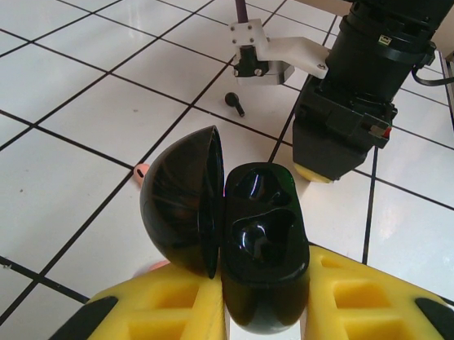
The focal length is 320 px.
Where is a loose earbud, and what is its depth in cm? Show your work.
Pixel: (235, 101)
Edges: (228, 92), (240, 115)
Apparent size = sqrt((240 - 228)^2 + (115 - 92)^2) = 26 px
Actual size: about 2.9 cm
Distance from the camera = focal length * actual size / apparent size = 320 * 2.9 / 26 = 35.7 cm
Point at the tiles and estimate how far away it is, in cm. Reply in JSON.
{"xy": [82, 103], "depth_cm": 30.9}
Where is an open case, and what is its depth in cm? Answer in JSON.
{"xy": [244, 222], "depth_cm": 7.9}
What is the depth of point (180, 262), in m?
0.066
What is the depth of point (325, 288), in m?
0.067
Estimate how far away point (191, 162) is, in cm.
7.4
